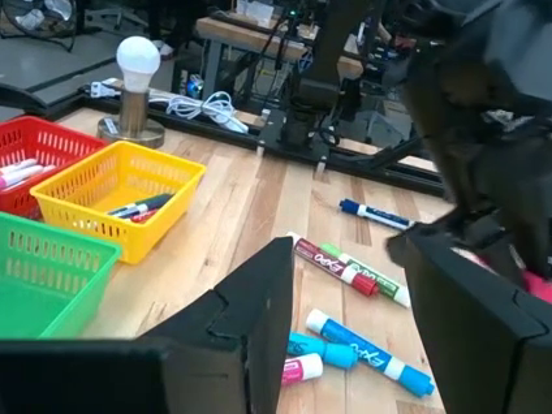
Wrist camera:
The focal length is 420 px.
### From the camera's view, does putting your hand on the left side of the green marker seen at <395, 290> and pushing move the green marker seen at <395, 290> toward the pink marker seen at <302, 367>?
no

### If someone blew on the green marker seen at <395, 290> from the side facing away from the middle of the photo, which way would it drift in the image, right or left?
left

